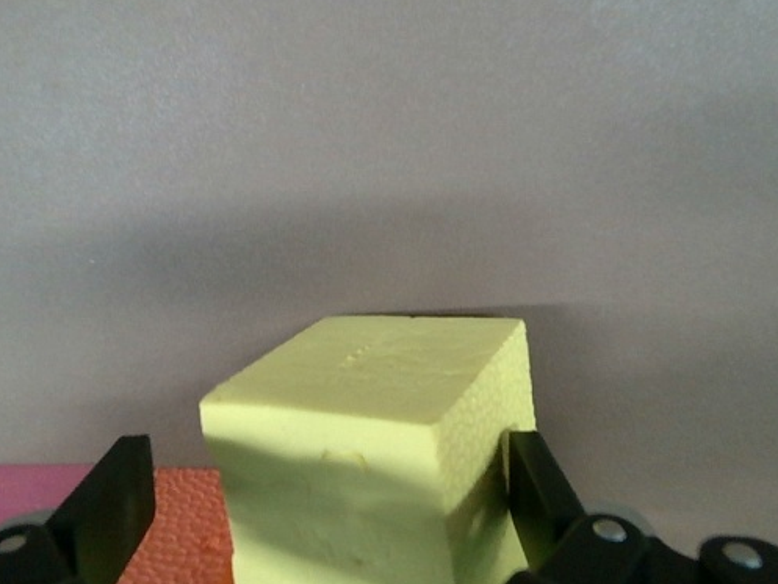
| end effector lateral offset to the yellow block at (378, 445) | right by 1.1 cm |
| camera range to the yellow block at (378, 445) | 12.3 cm |
